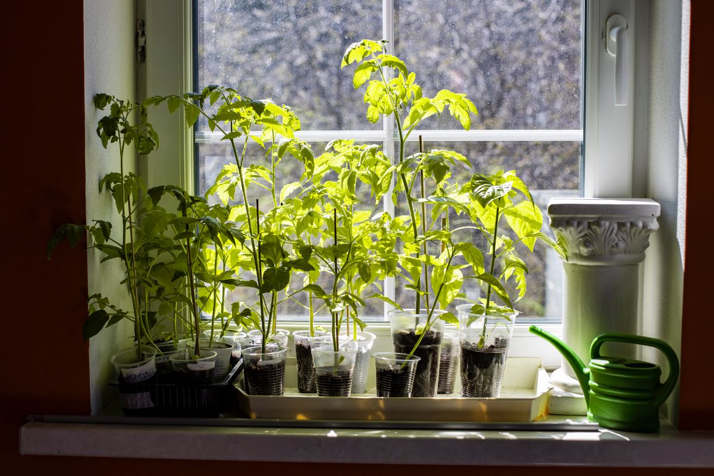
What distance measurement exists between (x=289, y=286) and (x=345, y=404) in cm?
37

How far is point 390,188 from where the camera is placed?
1.54 meters

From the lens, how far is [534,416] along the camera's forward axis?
1337 millimetres

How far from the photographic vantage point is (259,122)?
1287mm

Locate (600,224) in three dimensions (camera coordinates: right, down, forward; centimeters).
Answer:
(49, -3, 132)

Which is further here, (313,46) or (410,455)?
(313,46)

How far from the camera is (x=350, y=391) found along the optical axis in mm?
1369

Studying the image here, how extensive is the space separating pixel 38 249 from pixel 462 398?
0.90 m

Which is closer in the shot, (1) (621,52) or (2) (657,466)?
(2) (657,466)

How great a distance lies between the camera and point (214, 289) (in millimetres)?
1370

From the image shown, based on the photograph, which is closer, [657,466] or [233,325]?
[657,466]

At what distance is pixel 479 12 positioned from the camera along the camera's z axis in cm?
154

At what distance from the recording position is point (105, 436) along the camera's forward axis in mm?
1258

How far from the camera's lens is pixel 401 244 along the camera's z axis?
1.57 metres

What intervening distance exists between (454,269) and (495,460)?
368 millimetres

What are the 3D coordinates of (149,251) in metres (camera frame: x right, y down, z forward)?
(-0.43, 0.03, 1.36)

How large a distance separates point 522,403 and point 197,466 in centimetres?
66

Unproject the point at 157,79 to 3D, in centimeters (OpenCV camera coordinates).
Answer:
(-48, -38, 156)

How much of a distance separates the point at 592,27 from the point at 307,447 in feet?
3.65

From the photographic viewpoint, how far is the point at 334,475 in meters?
1.28

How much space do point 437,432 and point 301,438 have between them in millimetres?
261
